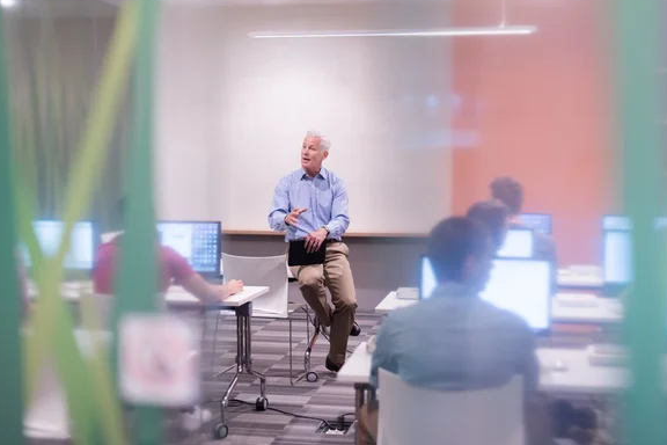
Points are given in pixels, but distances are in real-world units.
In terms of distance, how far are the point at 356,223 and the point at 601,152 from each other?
4470 mm

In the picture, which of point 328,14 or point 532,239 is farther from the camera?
point 328,14

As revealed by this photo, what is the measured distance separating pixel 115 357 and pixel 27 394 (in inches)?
12.8

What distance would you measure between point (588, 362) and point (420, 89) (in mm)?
834

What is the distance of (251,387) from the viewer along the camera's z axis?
474 centimetres

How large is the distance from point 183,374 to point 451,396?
0.71m

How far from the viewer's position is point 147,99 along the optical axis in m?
1.96

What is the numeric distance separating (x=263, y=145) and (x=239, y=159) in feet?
0.85

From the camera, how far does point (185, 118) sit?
2025mm

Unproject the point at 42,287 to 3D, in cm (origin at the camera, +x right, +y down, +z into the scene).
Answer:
(-82, 18, 206)

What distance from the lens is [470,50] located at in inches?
70.5

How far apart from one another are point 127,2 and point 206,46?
0.24 m

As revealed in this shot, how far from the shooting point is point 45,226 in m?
2.05

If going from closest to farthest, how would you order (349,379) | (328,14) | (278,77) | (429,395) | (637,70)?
(637,70) → (429,395) → (349,379) → (328,14) → (278,77)

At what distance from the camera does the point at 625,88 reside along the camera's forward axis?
5.15 ft

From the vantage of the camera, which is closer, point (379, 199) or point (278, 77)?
point (379, 199)

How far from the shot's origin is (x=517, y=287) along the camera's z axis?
7.66 ft

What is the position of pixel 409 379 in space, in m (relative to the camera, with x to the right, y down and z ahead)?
(0.21, 0.43, 2.00)

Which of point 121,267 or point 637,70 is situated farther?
point 121,267

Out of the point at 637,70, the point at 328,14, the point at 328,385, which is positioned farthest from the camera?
the point at 328,385

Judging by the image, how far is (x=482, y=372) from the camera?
1858 millimetres

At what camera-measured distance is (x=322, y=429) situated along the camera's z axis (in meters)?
3.92

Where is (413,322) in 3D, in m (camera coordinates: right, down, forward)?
(0.23, 0.29, 2.10)
